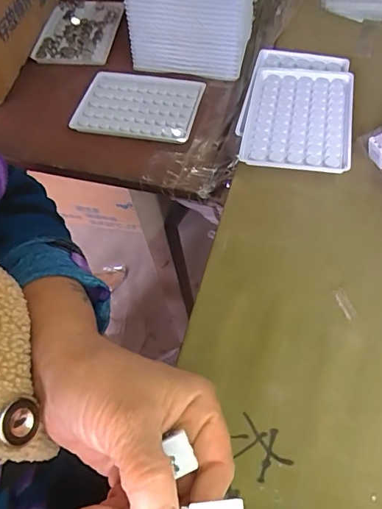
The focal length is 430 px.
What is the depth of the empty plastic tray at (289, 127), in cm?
39.7
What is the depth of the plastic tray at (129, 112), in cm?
47.4
